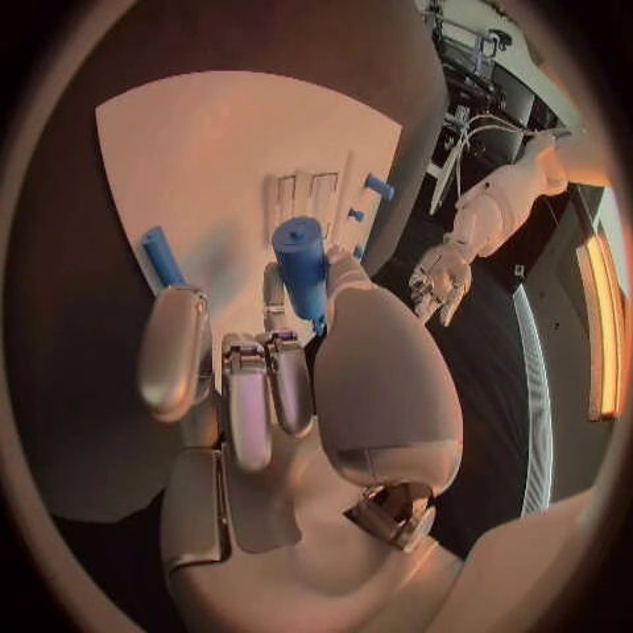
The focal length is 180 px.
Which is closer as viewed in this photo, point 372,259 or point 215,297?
point 215,297

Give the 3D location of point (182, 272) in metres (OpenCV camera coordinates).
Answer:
(-0.102, -0.027, 0.117)

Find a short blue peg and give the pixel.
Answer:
(302,268)

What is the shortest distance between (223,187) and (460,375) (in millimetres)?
1324

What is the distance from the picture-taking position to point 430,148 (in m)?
0.403

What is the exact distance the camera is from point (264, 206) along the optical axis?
146 millimetres

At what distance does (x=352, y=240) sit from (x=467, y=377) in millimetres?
1162

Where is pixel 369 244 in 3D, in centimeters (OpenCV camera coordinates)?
(14.4, -14.2, 41.8)

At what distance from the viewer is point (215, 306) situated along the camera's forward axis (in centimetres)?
16.1

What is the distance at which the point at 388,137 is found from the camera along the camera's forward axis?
22.1 centimetres

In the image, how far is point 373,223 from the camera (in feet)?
1.174

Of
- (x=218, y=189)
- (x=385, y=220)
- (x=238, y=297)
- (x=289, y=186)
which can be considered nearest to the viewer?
(x=218, y=189)

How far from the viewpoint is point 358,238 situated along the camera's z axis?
0.328 metres

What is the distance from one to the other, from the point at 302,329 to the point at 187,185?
0.965ft

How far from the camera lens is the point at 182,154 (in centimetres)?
7.5

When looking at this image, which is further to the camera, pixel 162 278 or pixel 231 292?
pixel 231 292

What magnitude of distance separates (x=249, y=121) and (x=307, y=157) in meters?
0.069

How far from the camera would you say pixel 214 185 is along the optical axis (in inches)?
4.03
